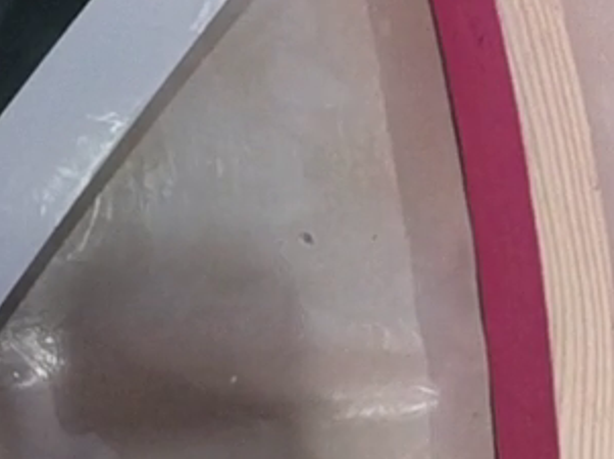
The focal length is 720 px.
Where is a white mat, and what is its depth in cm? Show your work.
Position in the image: (96, 109)
Edge pixels: (39, 65), (130, 132)
Span in pixels = √((130 - 39)² + (132 - 65)²) = 113 px
Real span ≈ 1.6 cm
Depth = focal length × real span / span in pixels = 720 × 1.6 / 113 = 10.2 cm
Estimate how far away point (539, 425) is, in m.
0.108
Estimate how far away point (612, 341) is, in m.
0.107
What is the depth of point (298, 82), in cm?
11.6
